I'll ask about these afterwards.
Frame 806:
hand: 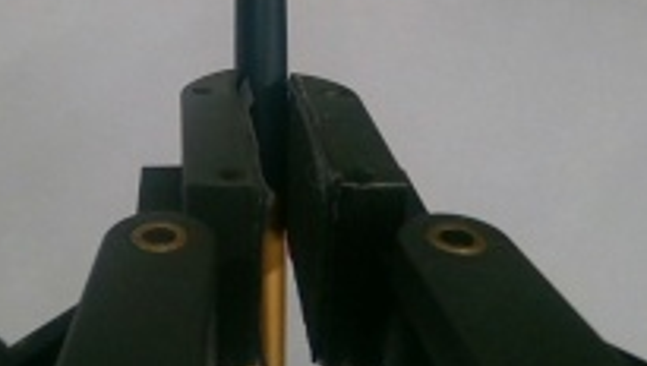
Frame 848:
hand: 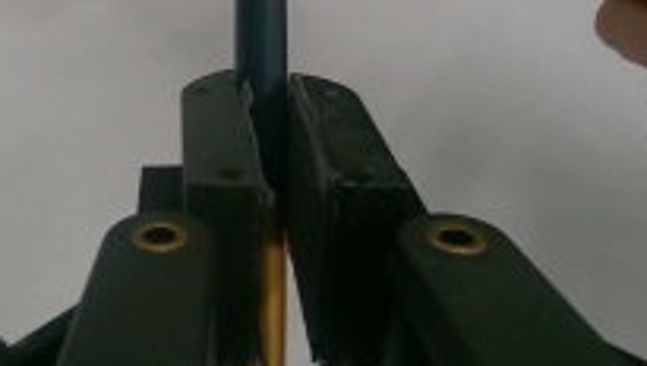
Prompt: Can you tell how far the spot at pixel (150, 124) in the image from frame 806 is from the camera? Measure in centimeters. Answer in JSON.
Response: {"value_cm": 18.4}

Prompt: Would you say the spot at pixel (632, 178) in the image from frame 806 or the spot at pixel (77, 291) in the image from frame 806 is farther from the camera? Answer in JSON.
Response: {"value": "spot at pixel (632, 178) in the image from frame 806"}

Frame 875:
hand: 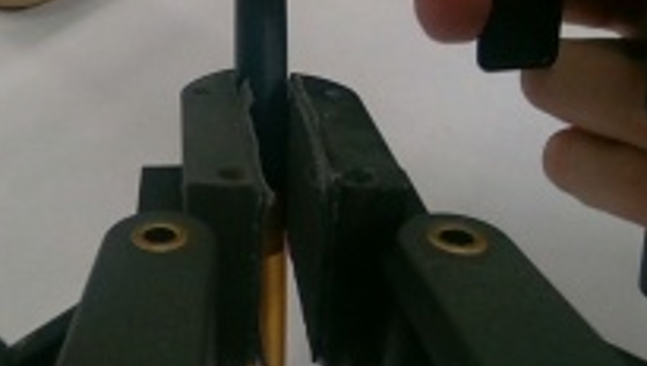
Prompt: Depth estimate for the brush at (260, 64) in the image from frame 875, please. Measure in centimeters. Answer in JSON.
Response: {"value_cm": 9.4}

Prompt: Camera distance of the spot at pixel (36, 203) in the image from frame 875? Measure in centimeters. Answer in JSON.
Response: {"value_cm": 20.8}

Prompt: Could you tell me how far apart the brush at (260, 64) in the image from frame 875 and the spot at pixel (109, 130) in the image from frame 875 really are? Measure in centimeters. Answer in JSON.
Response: {"value_cm": 16.4}

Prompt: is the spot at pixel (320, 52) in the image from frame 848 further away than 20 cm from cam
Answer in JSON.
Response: {"value": true}

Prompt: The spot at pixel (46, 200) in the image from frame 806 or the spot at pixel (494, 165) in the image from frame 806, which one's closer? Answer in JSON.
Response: {"value": "spot at pixel (46, 200) in the image from frame 806"}

